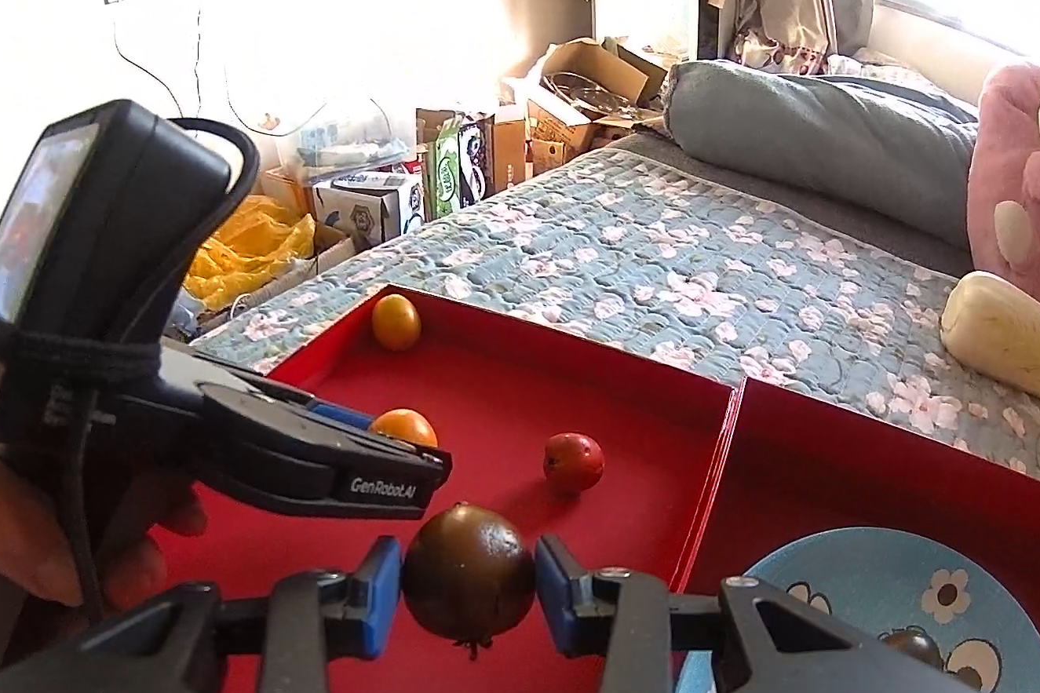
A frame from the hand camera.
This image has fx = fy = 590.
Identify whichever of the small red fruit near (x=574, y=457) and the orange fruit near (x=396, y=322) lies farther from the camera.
The orange fruit.
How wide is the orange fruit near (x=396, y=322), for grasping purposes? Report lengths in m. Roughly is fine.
About 0.03 m.
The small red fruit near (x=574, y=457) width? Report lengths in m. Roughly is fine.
About 0.03 m.
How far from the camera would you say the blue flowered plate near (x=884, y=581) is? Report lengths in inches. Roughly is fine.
About 8 in.
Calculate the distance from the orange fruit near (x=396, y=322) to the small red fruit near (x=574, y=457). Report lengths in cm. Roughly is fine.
About 16 cm.
